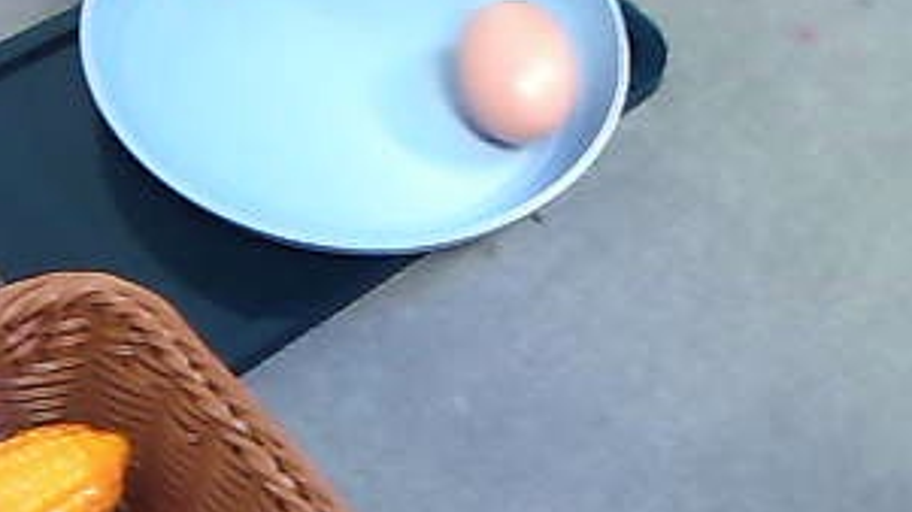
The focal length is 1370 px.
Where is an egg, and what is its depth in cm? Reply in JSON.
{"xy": [516, 74], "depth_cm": 51.9}
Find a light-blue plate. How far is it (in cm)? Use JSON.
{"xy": [274, 16], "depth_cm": 55.3}
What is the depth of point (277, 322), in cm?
47.7
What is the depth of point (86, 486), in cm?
39.0
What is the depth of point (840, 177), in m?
0.56
